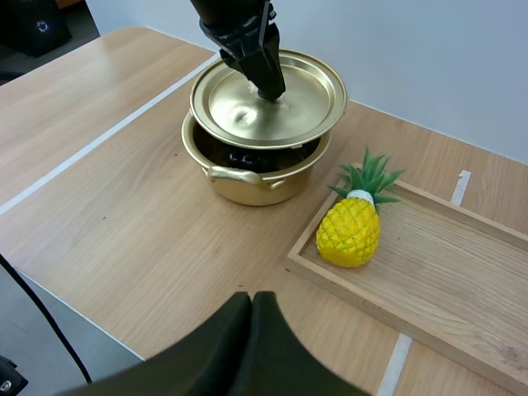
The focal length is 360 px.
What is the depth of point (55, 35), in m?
2.012
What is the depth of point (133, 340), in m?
0.316
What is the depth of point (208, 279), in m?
0.356
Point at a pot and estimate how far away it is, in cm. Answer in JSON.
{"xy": [288, 182], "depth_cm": 37.9}
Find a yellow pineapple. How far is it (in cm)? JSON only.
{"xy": [347, 237], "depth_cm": 31.9}
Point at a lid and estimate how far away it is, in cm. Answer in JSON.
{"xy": [228, 106], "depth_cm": 37.2}
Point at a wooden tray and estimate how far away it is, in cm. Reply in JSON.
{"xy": [480, 291], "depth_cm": 35.1}
